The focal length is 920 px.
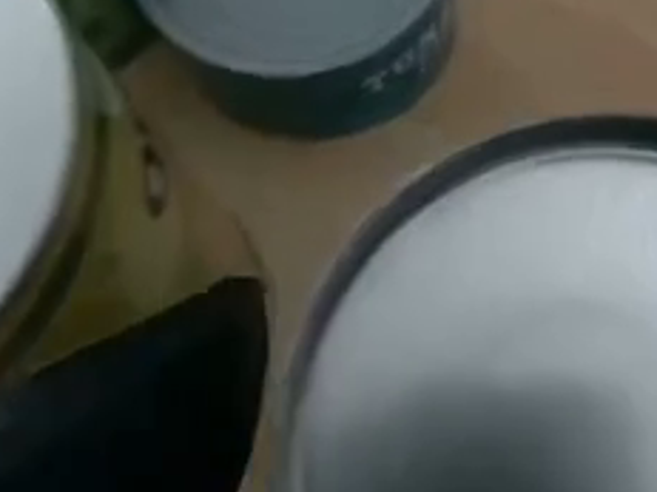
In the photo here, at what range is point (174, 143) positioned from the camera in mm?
210

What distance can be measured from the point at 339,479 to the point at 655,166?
0.156 ft

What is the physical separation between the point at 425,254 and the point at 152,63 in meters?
0.13

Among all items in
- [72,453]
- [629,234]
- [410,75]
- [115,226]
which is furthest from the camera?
[410,75]

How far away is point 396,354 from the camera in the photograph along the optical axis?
0.316 feet

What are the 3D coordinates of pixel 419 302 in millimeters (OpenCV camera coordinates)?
(10, 6, 97)

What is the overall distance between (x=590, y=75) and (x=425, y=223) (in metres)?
0.12

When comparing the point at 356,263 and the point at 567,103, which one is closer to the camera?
the point at 356,263

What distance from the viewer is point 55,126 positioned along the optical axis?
0.10 m

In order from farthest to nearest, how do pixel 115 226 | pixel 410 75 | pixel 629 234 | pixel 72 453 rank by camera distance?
pixel 410 75
pixel 115 226
pixel 629 234
pixel 72 453

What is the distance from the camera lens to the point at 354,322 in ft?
0.32

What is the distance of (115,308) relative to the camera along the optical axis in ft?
0.40

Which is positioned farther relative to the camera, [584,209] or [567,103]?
[567,103]

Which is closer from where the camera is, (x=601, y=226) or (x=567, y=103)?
(x=601, y=226)

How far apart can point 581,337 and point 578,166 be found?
0.02 metres

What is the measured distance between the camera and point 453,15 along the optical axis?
0.665 feet

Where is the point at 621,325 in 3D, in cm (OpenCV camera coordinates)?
(3.1, 0.9, 9.4)

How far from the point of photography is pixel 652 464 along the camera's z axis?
0.09 metres

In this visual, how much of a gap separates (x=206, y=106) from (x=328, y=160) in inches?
1.19

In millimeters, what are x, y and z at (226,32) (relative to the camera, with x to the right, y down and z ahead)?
(-20, -43, 189)

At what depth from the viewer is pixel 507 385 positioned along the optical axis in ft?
0.31

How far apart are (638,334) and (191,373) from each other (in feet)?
0.15

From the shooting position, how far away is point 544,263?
9.7 cm
